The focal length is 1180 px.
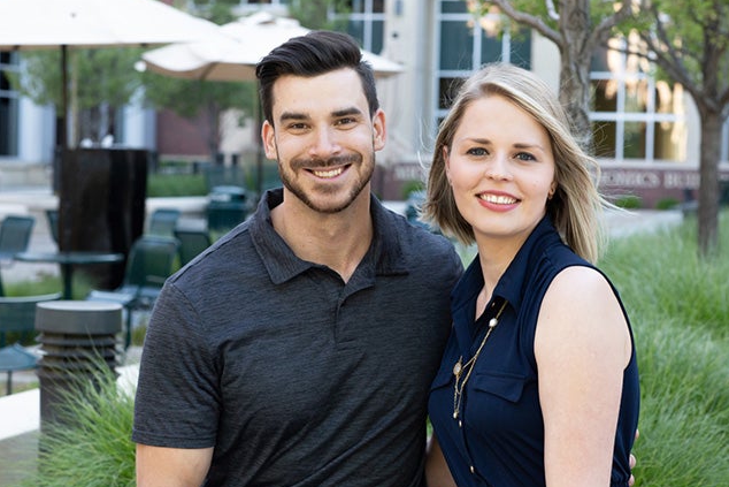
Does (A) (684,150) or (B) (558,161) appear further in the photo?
(A) (684,150)

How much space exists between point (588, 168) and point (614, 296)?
483 millimetres

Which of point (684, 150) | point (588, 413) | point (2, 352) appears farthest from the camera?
point (684, 150)

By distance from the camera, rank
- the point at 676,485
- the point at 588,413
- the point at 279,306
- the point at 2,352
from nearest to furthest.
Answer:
1. the point at 588,413
2. the point at 279,306
3. the point at 676,485
4. the point at 2,352

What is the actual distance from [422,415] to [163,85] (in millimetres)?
29359

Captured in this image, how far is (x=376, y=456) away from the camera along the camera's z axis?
309cm

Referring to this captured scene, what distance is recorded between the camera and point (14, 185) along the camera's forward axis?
35.0 meters

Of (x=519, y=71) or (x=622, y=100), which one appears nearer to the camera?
(x=519, y=71)

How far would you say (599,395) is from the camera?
2.49 metres

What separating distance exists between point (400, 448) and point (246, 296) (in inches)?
23.7

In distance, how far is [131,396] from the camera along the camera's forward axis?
4.71m

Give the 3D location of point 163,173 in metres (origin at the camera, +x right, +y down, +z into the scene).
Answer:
(-5.82, -2.03, 34.24)

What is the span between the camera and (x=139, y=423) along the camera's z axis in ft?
9.50

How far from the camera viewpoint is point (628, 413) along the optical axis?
273 centimetres

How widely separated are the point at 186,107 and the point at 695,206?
1824cm

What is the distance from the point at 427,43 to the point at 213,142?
7.60m

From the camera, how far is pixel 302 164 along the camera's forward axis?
3015 mm

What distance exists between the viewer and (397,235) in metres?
3.24

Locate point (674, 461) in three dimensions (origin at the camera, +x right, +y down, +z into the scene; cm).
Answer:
(114, 80, 435)

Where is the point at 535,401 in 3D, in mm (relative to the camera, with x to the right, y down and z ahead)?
(378, 349, 2614)

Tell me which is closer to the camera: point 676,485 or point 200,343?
point 200,343

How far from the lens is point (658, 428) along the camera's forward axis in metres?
4.51

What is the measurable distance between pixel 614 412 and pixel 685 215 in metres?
17.9
